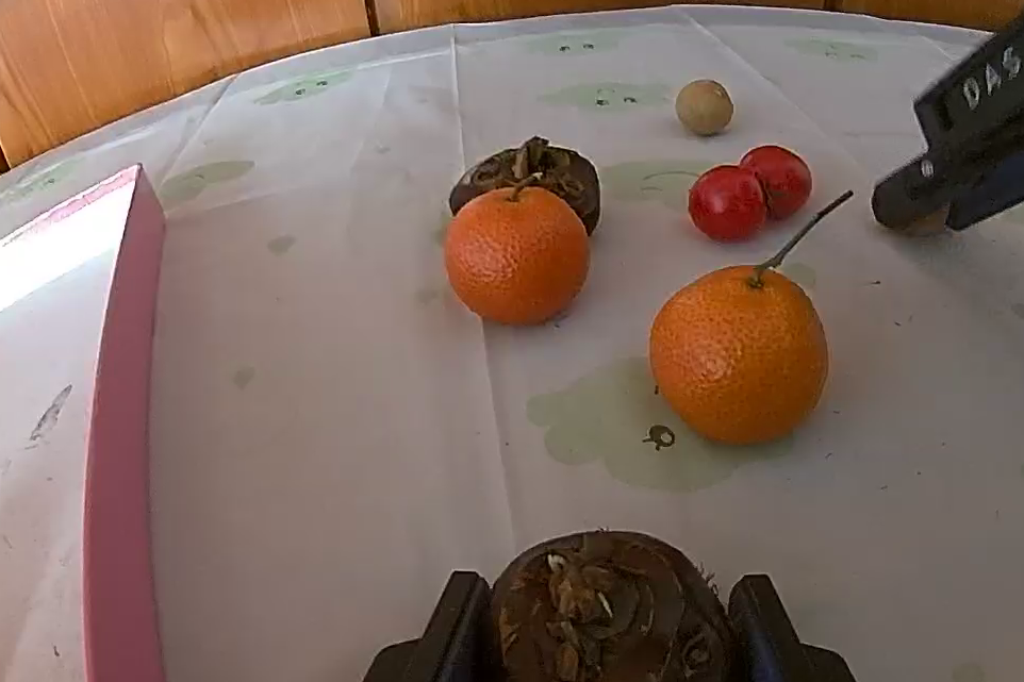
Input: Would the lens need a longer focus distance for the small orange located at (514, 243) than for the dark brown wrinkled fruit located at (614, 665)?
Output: yes
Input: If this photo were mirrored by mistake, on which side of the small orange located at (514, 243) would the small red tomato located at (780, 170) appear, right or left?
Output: left
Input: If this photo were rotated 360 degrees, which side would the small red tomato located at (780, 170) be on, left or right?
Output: right
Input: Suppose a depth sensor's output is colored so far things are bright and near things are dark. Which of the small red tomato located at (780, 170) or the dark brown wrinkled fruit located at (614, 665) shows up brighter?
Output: the small red tomato
